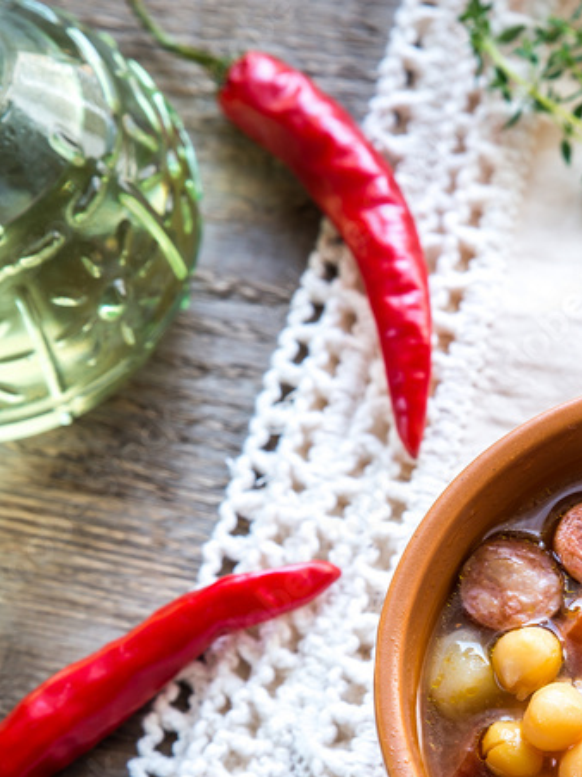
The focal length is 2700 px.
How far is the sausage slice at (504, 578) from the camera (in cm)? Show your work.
Endpoints: (459, 583), (562, 583)
Physical size ≈ 2.1 cm
Size in pixels = 562 - 459 = 103 px
Distance from the camera = focal length · physical size / size in pixels = 2700 · 2.1 / 103 = 55.0 cm
